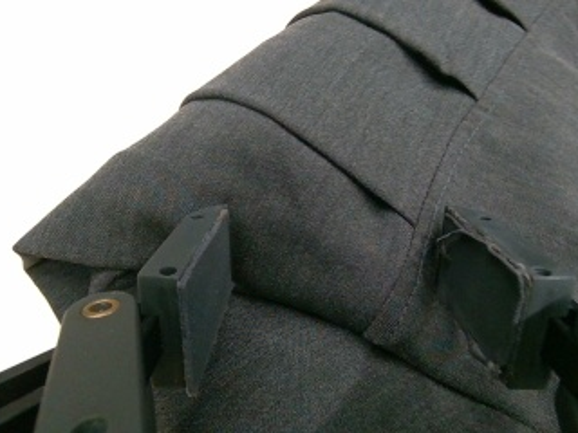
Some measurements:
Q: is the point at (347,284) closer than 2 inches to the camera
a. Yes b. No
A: b.
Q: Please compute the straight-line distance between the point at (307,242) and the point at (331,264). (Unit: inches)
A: 0.3 inches
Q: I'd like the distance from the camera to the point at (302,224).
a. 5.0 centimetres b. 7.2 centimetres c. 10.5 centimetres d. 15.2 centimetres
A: c.
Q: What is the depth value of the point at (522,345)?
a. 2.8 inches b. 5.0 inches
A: a.
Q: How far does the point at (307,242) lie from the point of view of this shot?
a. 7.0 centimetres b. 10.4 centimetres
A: b.
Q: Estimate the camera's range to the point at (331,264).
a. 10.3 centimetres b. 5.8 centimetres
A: a.
